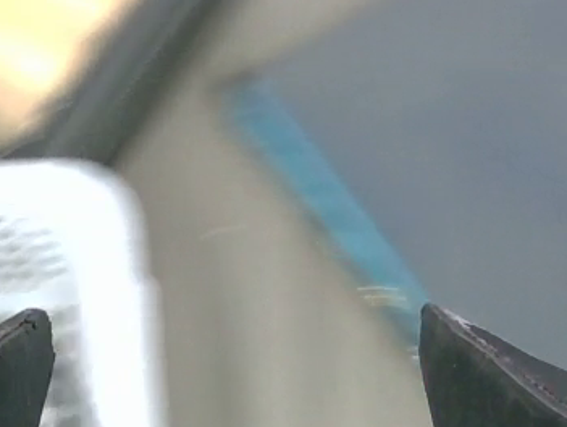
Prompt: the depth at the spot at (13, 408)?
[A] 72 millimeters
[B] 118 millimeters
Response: B

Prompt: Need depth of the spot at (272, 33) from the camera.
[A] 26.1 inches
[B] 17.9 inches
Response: B

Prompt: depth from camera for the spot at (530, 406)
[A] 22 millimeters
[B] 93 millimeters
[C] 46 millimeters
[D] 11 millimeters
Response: B

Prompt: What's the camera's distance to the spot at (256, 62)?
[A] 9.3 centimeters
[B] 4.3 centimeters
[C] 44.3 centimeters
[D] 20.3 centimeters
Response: C

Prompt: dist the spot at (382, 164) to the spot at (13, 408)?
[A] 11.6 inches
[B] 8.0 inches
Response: A

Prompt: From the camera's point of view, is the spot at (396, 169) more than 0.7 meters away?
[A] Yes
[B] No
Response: B

